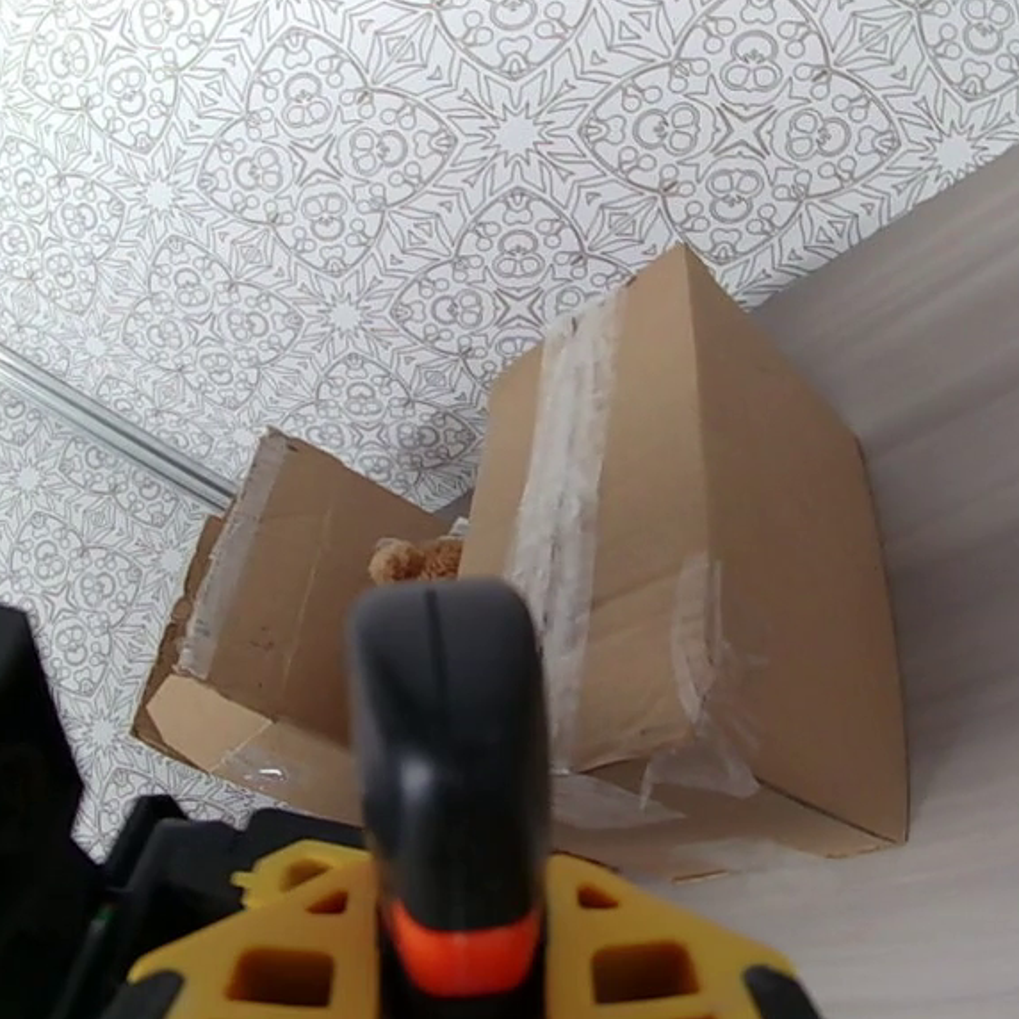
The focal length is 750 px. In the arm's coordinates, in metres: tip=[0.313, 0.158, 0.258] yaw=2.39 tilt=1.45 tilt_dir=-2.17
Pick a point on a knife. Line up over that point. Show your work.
Knife: pixel (448, 743)
Spot straight below the gripper: (989, 957)
Gap right in the picture ≈ 0.039 m (measured parallel to the ground, though from here the point appears left of the landing spot)
Gap up in the picture ≈ -0.011 m (measured parallel to the ground, though from here the point appears above the landing spot)
Picture right, in the arm's axes = (cos(yaw), sin(yaw)) = (cos(2.39), sin(2.39)) = (-0.731, 0.683)
Picture up, in the arm's axes = (-sin(yaw), cos(yaw)) = (-0.683, -0.731)
Move = gap right · picture right + gap up · picture up = 0.039 · (-0.731, 0.683) + (-0.011) · (-0.683, -0.731) = (-0.021, 0.035) m
Target = tip + move = (0.313, 0.158) + (-0.021, 0.035) = (0.292, 0.193) m
Length of the move = √((-0.021)² + 0.035²) = 0.041 m
Already lined up (within 0.02 m)? 0.041 ≥ 0.02, so no
